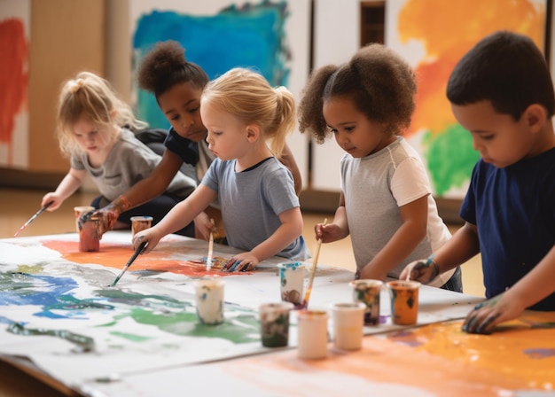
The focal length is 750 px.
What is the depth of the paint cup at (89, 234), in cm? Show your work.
Opposite edges: (92, 217), (91, 252)
Physical size ~ 11.3 cm
Apparent size = sqrt((92 - 91)**2 + (252 - 217)**2) = 35 px
Depth = focal length * physical size / apparent size = 750 * 11.3 / 35 = 242.1 cm
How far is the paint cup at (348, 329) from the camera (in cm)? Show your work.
Opposite edges: (349, 302), (349, 349)
Physical size ~ 8.6 cm
Apparent size = 349 - 302 = 47 px
Depth = focal length * physical size / apparent size = 750 * 8.6 / 47 = 137.2 cm
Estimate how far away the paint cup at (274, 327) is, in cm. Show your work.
Opposite edges: (276, 302), (276, 347)
Physical size ~ 8.2 cm
Apparent size = 347 - 302 = 45 px
Depth = focal length * physical size / apparent size = 750 * 8.2 / 45 = 136.7 cm
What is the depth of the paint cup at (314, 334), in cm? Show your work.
Opposite edges: (312, 309), (312, 358)
Physical size ~ 8.7 cm
Apparent size = 358 - 309 = 49 px
Depth = focal length * physical size / apparent size = 750 * 8.7 / 49 = 133.2 cm
